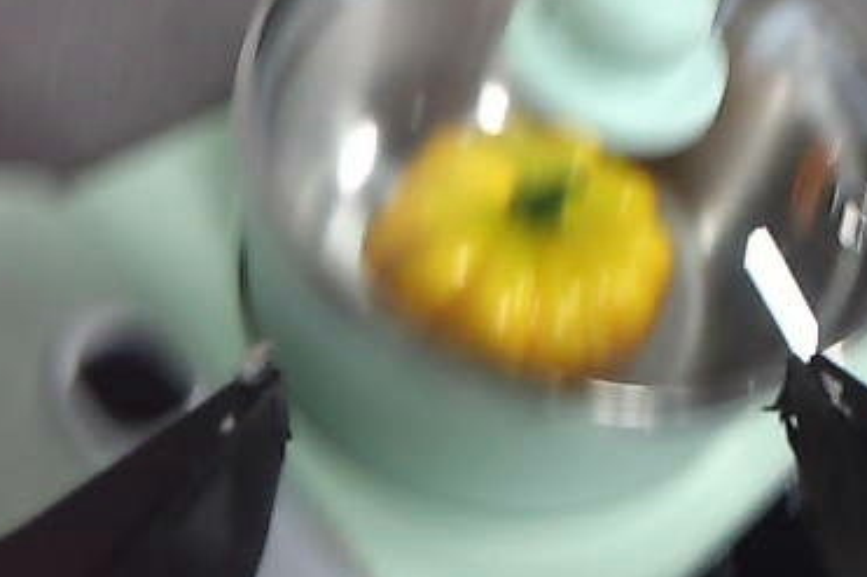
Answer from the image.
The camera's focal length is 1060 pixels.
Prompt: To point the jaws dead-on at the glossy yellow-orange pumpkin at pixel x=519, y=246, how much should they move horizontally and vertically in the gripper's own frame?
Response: 6 millimeters left / 38 millimeters down

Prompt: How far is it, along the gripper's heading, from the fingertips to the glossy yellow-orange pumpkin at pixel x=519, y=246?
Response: 115 millimeters

